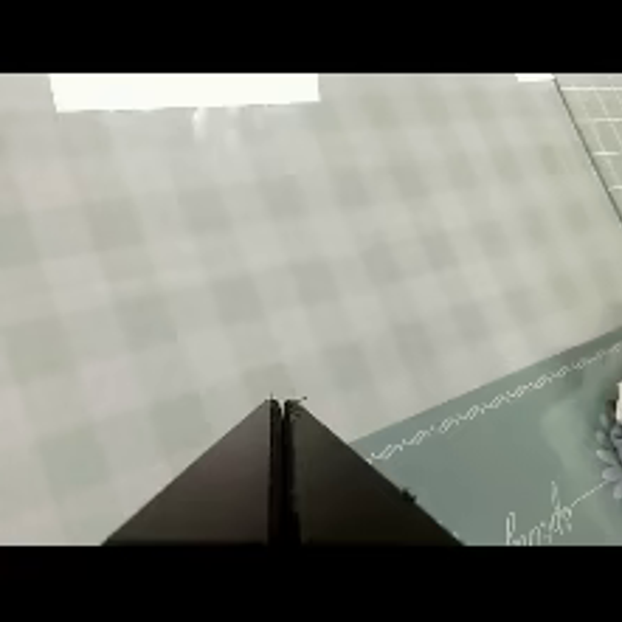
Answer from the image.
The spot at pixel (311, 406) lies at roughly 52.2cm from the camera.
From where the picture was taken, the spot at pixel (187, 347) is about 48.7cm away.
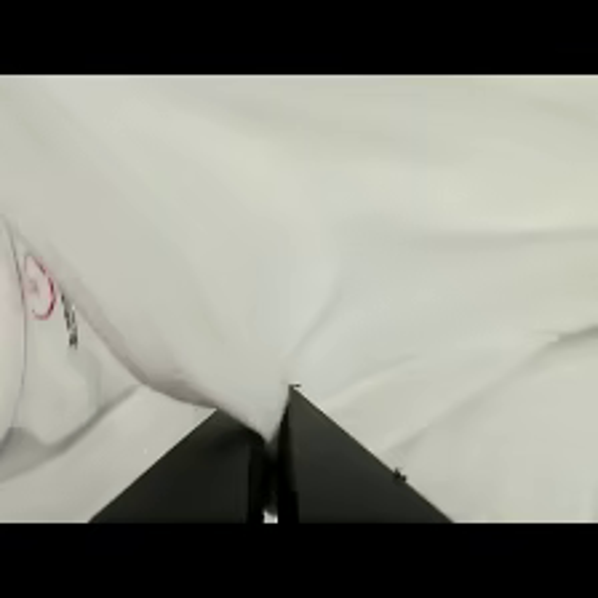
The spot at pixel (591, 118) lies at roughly 28.1cm from the camera.
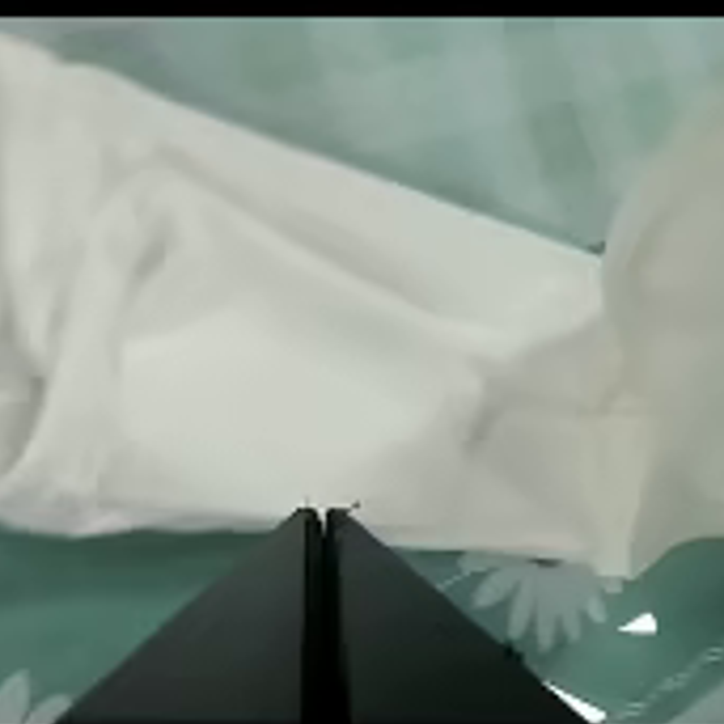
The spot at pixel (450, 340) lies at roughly 50.3cm from the camera.
